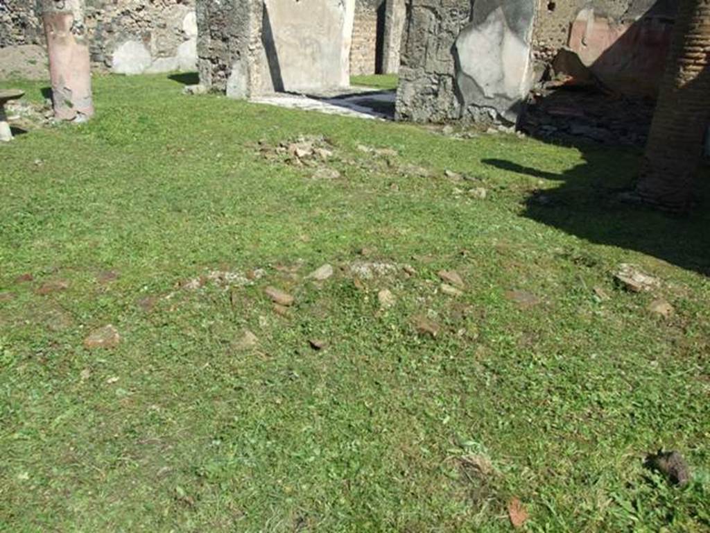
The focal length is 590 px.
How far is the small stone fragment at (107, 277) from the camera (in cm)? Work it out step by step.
Endpoints: (97, 279), (118, 275)
True size ≈ 13.9 cm
Size in the image = sqrt((118 - 97)^2 + (279 - 275)^2) = 21 px
Distance = focal length * true size / size in the image = 590 * 13.9 / 21 = 390.5 cm
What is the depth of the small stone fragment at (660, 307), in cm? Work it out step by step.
Endpoints: (651, 303), (673, 313)
True size ≈ 15.3 cm
Size in the image = sqrt((673 - 651)^2 + (313 - 303)^2) = 24 px
Distance = focal length * true size / size in the image = 590 * 15.3 / 24 = 376.1 cm
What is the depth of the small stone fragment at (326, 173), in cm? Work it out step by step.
Endpoints: (313, 171), (340, 174)
True size ≈ 29.4 cm
Size in the image = sqrt((340 - 313)^2 + (174 - 171)^2) = 27 px
Distance = focal length * true size / size in the image = 590 * 29.4 / 27 = 642.4 cm
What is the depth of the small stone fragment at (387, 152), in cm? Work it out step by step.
Endpoints: (374, 151), (397, 152)
True size ≈ 28.4 cm
Size in the image = sqrt((397 - 374)^2 + (152 - 151)^2) = 23 px
Distance = focal length * true size / size in the image = 590 * 28.4 / 23 = 728.5 cm
